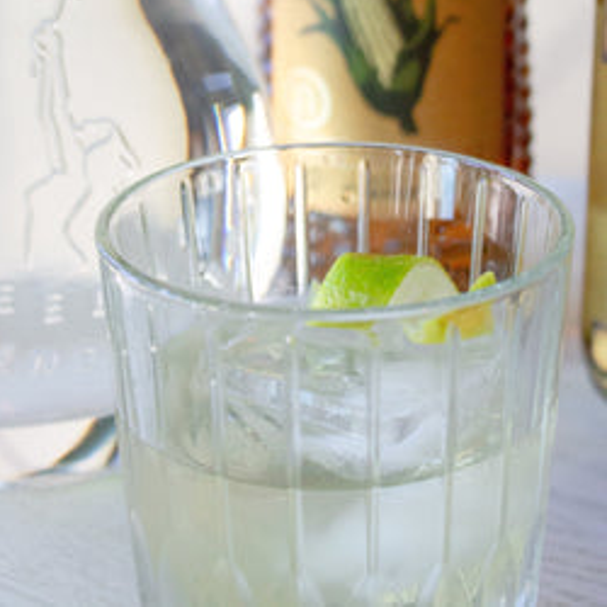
<question>I'd like to know the width of the lime twist garnish. Reply in plain English.</question>
<answer>My estimate is 1.6 cm.</answer>
<question>How far is the lime twist garnish from where the picture was taken? Reply in plain English.</question>
<answer>Estimated at 42.1 cm.</answer>
